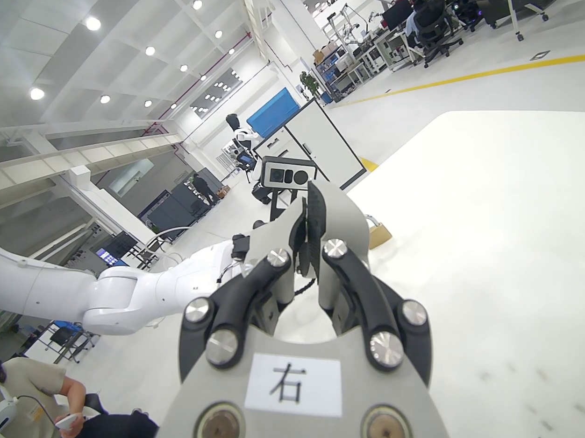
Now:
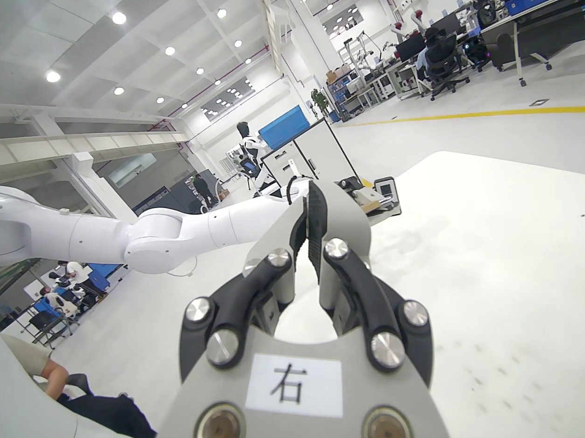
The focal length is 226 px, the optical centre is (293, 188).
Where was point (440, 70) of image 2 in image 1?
[431, 34]
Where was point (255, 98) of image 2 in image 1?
[243, 89]
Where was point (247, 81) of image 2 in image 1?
[233, 73]
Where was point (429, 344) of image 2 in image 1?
on the gripper
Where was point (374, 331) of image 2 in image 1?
on the gripper
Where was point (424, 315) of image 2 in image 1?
on the gripper
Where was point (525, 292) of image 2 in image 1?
out of view
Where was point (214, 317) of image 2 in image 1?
on the gripper
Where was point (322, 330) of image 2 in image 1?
hidden
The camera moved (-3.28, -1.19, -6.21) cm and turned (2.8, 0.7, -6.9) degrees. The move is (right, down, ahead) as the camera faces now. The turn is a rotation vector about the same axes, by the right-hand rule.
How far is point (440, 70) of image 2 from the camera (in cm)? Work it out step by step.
Same point in image 1: (431, 34)
Lens distortion: small
Without the rotation = (431, 34) rotated by (-2.8, -0.7, 6.9) degrees = (439, 67)
Shift in y = 67 − 70 = -3 px, too small to triangulate
Estimated depth ≈ 323.4 cm
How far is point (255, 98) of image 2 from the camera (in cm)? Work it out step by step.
Same point in image 1: (243, 89)
Lens distortion: small
Without the rotation = (243, 89) rotated by (-2.8, -0.7, 6.9) degrees = (253, 96)
Shift in x = 253 − 255 = -2 px, too small to triangulate
Estimated depth ≈ 557.6 cm
